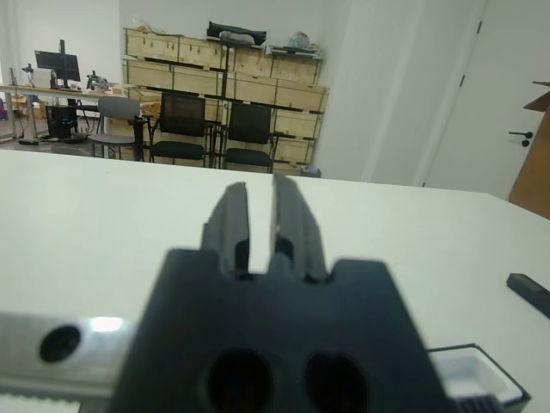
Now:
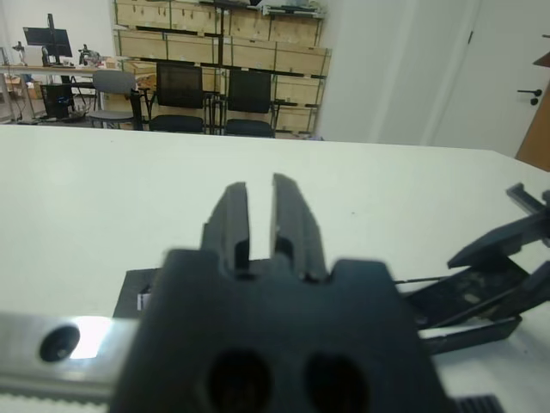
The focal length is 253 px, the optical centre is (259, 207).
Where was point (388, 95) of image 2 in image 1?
[382, 132]
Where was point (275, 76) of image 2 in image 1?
[275, 110]
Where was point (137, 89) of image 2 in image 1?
[141, 115]
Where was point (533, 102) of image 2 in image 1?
[524, 144]
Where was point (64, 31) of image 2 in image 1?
[75, 57]
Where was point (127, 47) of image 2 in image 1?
[134, 76]
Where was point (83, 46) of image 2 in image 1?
[92, 72]
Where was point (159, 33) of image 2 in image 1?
[166, 65]
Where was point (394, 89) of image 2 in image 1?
[388, 127]
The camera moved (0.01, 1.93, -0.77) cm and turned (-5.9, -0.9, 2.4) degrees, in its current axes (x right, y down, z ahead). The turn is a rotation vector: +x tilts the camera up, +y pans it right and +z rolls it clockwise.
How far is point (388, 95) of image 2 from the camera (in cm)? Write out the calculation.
Same point in image 1: (382, 132)
Lens distortion: small
With the camera's turn undone = (382, 132) rotated by (5.9, 0.9, -2.4) degrees = (388, 96)
Disparity in y = 96 − 95 = 1 px, too small to triangulate
Depth by eye ≈ 242.6 cm
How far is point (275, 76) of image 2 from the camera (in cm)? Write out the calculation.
Same point in image 1: (275, 110)
Lens distortion: small
With the camera's turn undone = (275, 110) rotated by (5.9, 0.9, -2.4) degrees = (275, 78)
Disparity in y = 78 − 76 = 2 px, too small to triangulate
Depth by eye ≈ 249.2 cm
